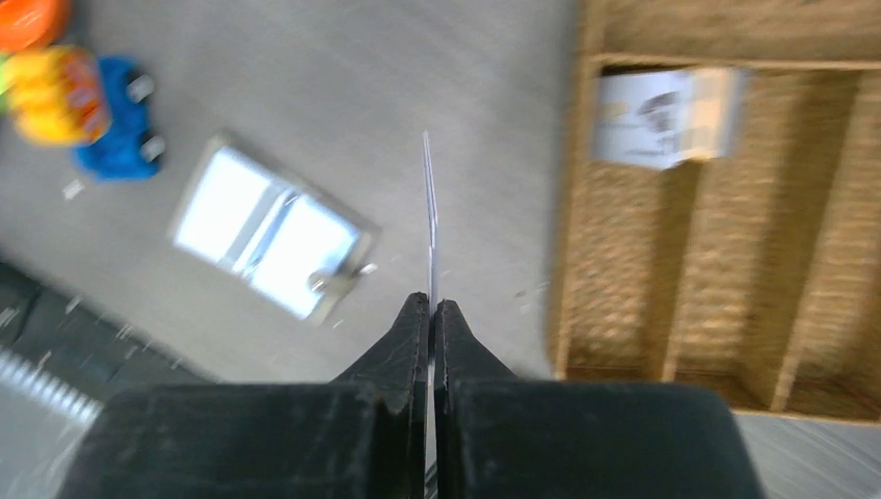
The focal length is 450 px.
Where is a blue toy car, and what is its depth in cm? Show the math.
Location: (121, 158)
Edges: (111, 179), (141, 72)
Size in pixels = sqrt((141 - 111)^2 + (179 - 72)^2) = 111 px
Physical size ≈ 9.3 cm
Distance from the camera = focal length * physical size / size in pixels = 450 * 9.3 / 111 = 37.7 cm
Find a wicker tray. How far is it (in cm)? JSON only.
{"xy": [717, 288], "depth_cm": 37.7}
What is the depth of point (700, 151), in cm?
28.1
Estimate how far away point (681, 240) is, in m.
0.333
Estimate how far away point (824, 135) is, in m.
0.311
